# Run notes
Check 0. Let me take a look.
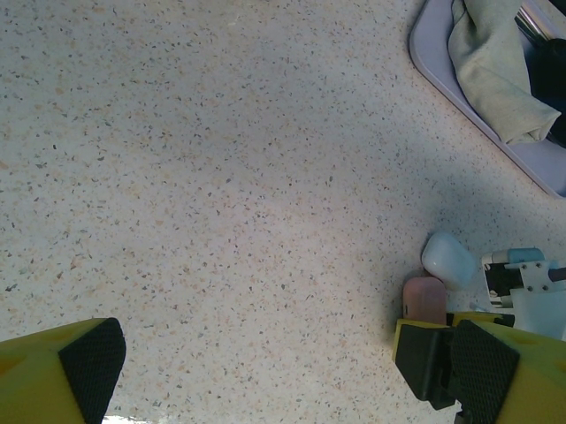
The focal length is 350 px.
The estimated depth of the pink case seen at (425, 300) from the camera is 32 centimetres.
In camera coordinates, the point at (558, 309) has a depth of 23 centimetres.
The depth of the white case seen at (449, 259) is 33 centimetres.
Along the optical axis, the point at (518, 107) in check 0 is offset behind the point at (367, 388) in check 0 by 6 centimetres.
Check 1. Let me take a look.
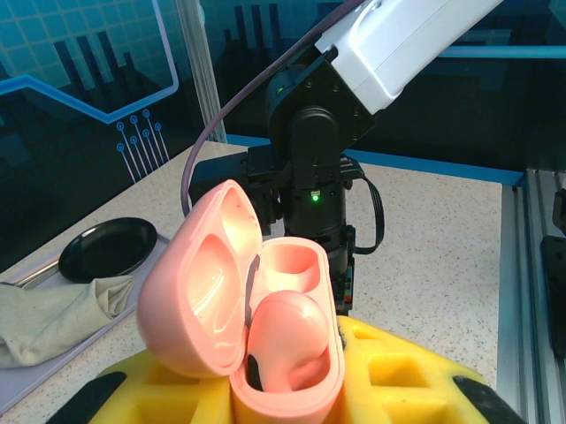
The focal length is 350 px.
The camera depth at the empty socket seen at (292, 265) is 10 centimetres.
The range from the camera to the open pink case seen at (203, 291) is 6 centimetres.
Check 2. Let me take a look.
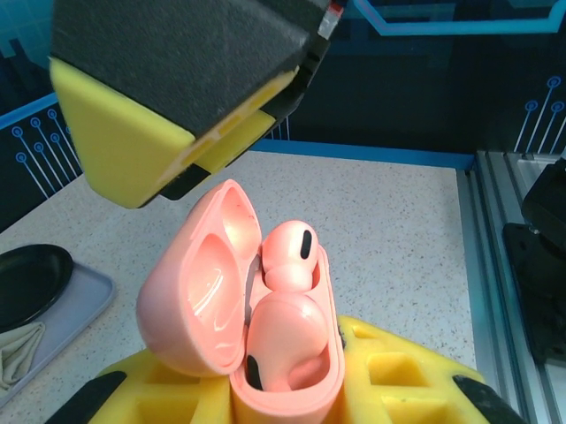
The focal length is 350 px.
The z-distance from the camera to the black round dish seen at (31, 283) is 45 centimetres.
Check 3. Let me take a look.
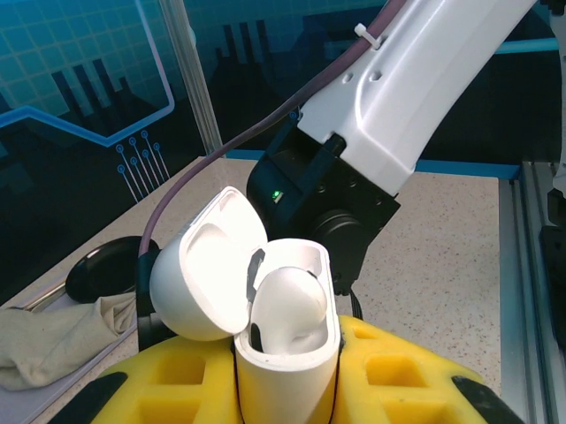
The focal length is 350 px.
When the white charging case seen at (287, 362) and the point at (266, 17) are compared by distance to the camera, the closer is the white charging case seen at (287, 362).
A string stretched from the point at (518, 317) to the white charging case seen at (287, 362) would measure 45 centimetres.
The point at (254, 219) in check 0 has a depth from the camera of 28 centimetres.
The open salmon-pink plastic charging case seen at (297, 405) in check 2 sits 5 centimetres from the camera.
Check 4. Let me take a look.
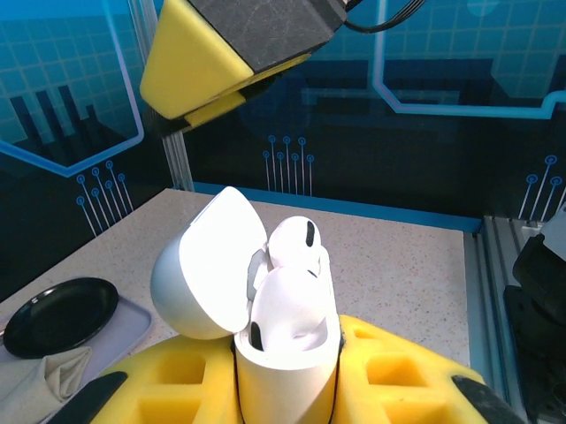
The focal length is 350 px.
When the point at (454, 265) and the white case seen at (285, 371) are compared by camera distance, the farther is the point at (454, 265).
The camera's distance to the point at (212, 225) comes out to 8 centimetres.
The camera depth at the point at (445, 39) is 56 centimetres.
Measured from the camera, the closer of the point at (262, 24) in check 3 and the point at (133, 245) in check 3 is the point at (133, 245) in check 3.
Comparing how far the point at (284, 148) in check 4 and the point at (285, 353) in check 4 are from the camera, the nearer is the point at (285, 353) in check 4.
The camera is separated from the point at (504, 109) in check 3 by 61 centimetres.
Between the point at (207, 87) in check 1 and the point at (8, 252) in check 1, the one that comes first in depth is the point at (8, 252) in check 1.
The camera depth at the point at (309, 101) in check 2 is 67 centimetres.
